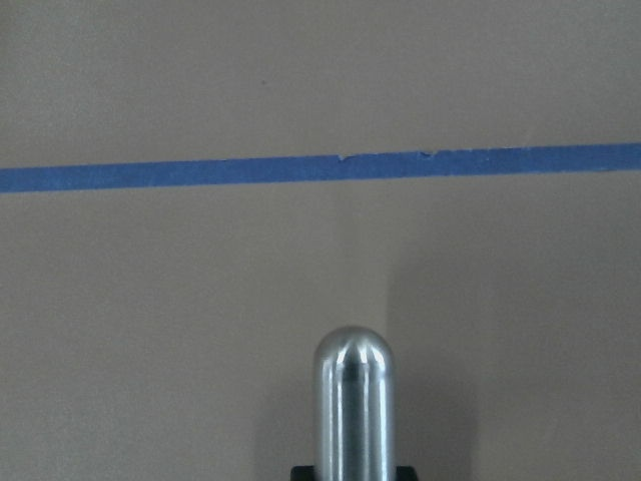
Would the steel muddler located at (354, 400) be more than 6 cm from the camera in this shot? Yes
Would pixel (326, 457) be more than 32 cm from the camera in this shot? No
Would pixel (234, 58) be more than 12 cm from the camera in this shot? Yes
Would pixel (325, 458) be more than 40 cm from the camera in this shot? No
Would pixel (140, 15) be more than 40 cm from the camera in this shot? No
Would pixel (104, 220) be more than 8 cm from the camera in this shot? Yes
